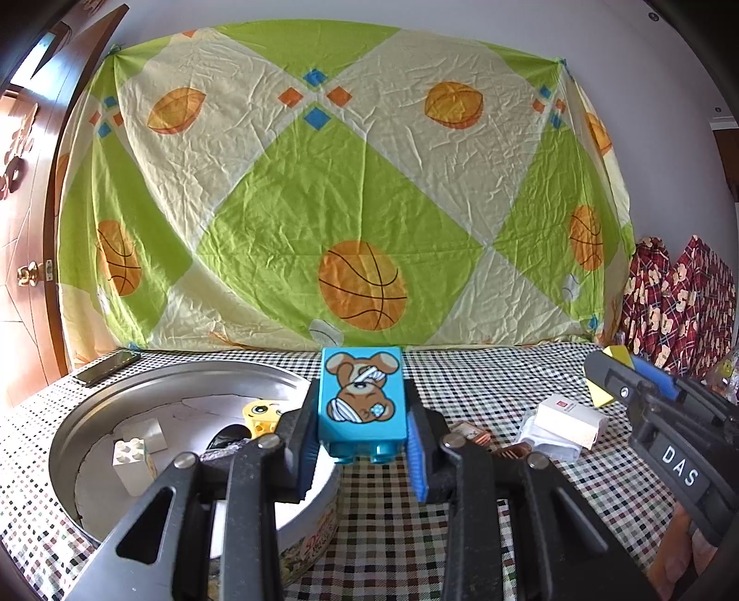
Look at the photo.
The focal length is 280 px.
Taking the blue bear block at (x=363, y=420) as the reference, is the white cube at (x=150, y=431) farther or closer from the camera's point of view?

farther

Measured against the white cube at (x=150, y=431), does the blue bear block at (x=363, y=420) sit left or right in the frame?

right

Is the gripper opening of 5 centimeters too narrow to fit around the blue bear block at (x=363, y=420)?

no

